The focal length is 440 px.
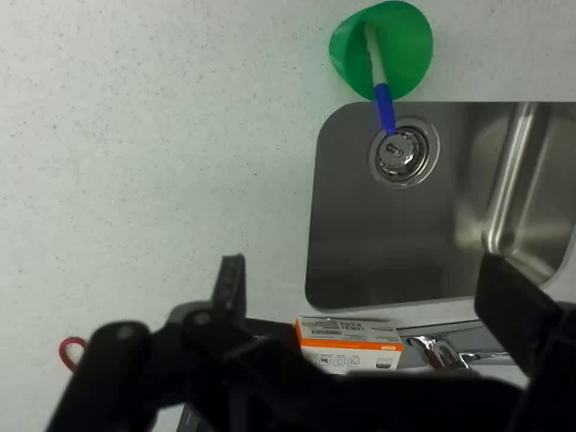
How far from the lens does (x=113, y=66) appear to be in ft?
1.268

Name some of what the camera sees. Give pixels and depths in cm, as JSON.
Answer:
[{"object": "green cup", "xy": [412, 54], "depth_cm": 38.6}, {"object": "marker", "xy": [379, 75], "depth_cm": 37.6}]

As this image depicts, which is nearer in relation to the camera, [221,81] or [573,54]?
[221,81]

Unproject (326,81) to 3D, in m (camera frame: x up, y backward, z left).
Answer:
(0.133, -0.438, -0.037)

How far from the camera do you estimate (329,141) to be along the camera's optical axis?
1.612 feet

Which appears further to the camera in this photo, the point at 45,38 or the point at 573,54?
the point at 573,54

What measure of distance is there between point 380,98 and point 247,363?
31.1 centimetres

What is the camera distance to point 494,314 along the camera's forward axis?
150 mm

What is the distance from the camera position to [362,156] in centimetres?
54.9

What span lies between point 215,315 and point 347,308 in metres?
0.478

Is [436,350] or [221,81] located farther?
[436,350]

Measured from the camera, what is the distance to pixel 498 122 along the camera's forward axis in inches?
23.42

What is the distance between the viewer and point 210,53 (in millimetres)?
401

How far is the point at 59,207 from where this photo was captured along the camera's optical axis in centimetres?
42.5

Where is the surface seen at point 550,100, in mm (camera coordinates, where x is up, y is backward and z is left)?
(131, -509, -297)

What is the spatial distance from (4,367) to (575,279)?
753 millimetres

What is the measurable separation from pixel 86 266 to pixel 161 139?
0.159 m

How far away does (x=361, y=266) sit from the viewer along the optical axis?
0.607m
